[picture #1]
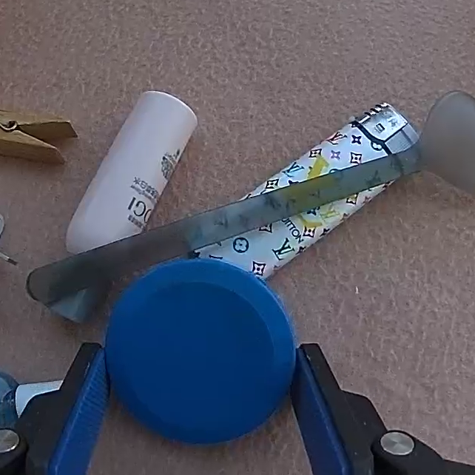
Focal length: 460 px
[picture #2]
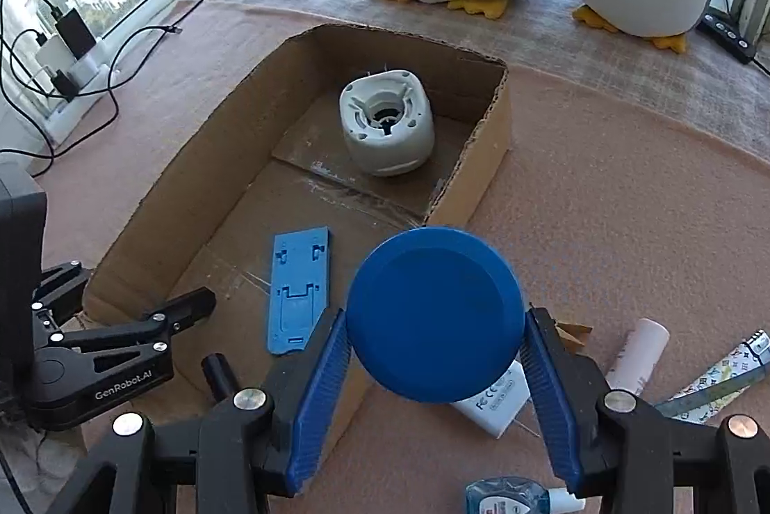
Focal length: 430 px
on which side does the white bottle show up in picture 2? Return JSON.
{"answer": "right"}
